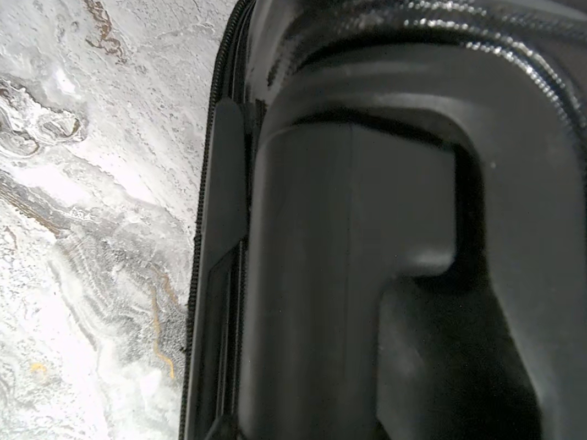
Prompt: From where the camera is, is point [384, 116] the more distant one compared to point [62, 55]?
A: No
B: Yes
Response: A: No

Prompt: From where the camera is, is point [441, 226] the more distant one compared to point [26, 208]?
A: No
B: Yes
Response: A: No

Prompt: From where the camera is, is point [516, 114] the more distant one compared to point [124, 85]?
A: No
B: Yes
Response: A: No

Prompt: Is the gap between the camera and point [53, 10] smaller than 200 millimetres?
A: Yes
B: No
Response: B: No

